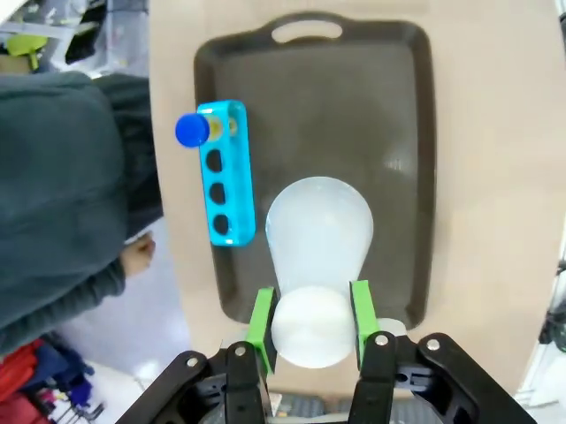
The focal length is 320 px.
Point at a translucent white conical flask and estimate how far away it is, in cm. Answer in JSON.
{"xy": [319, 225], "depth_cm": 19.4}
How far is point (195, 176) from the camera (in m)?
0.439
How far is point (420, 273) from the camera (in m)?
0.385
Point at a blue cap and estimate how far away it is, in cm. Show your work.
Location: (191, 128)
Opposite edges: (192, 113), (192, 147)
Apparent size = 147 - 113 = 34 px
Actual size ≈ 3.3 cm
Distance = focal length × actual size / apparent size = 320 × 3.3 / 34 = 31.1 cm
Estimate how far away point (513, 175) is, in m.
0.338
